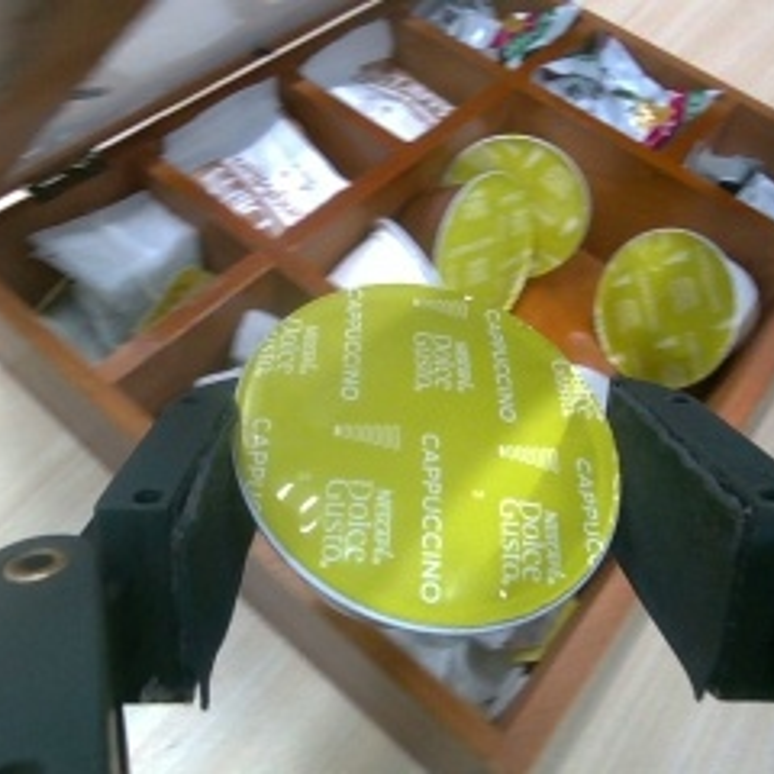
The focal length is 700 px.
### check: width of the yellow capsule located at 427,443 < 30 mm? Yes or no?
No.

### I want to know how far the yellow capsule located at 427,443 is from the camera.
Around 0.083 m.

